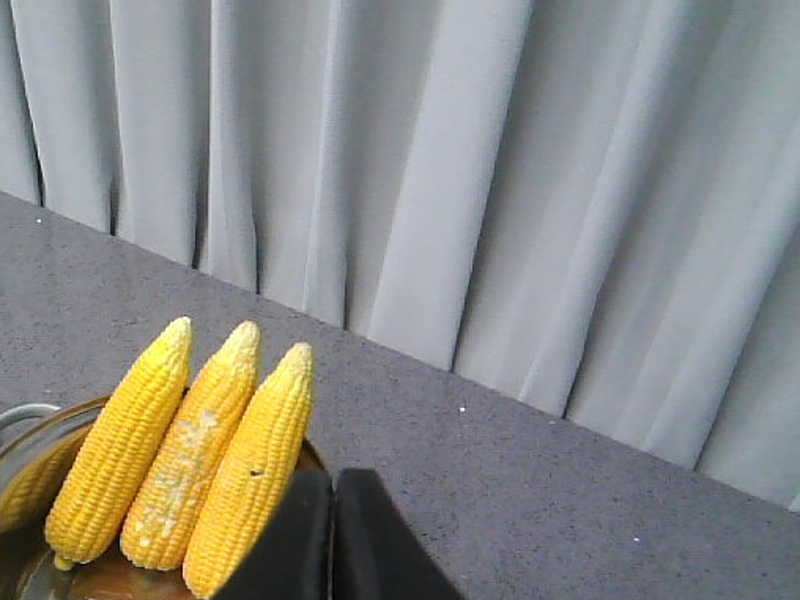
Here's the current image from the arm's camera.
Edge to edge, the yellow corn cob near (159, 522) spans 4.1 centimetres.
